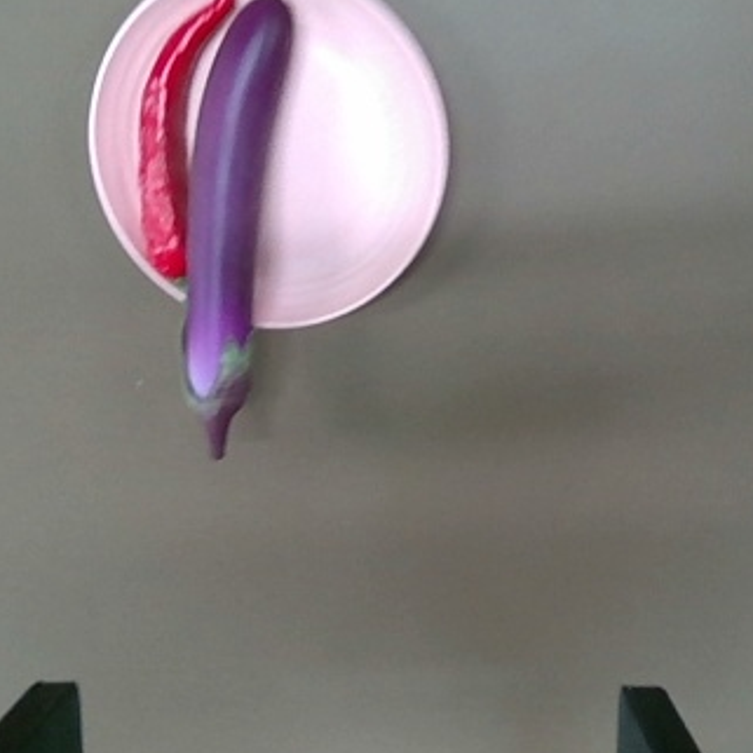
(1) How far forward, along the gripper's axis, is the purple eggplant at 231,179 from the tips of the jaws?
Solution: 32.9 centimeters
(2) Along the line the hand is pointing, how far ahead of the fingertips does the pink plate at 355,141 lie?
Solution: 35.8 centimeters
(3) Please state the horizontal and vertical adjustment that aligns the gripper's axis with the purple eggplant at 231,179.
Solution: Left 8.5 centimeters, up 13.0 centimeters
